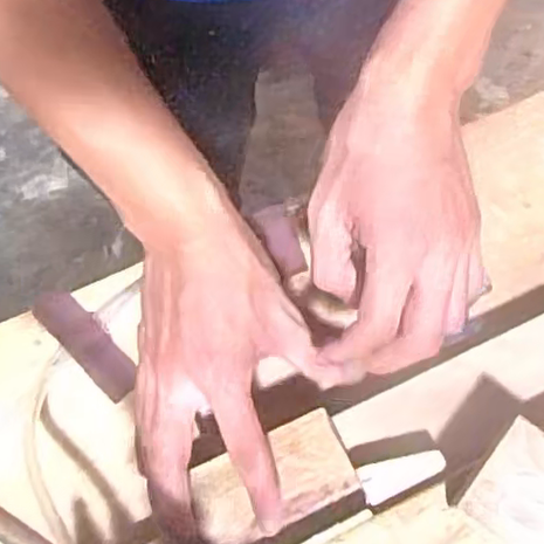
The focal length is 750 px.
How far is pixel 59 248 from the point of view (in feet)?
4.41

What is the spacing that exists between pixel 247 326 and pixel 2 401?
196 mm

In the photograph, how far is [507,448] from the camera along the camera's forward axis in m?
0.38

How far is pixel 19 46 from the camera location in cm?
35.4

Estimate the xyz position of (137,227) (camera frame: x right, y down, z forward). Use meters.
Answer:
(-0.074, -0.024, 0.418)

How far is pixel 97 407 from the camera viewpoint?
495mm

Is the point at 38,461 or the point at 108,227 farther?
the point at 108,227

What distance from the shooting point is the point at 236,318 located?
1.294 ft

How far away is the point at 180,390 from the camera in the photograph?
1.291 ft

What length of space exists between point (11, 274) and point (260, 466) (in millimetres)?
1101

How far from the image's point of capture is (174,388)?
39.3 cm

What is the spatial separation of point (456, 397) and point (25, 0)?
31.9cm

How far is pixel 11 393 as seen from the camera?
0.49m

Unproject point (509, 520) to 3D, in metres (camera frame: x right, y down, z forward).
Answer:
(0.118, 0.123, 0.364)

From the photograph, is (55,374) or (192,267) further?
(55,374)

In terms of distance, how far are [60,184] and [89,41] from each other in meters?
1.05

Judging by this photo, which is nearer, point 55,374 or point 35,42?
point 35,42

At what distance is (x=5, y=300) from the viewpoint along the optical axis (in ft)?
4.47

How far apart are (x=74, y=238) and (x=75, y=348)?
0.88 metres

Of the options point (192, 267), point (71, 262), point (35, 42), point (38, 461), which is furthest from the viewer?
point (71, 262)

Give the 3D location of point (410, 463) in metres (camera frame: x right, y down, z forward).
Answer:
(0.078, 0.108, 0.416)

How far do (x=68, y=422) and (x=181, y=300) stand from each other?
0.15 metres

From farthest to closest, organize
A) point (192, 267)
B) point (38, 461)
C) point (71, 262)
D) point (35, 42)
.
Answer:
point (71, 262) > point (38, 461) > point (192, 267) > point (35, 42)
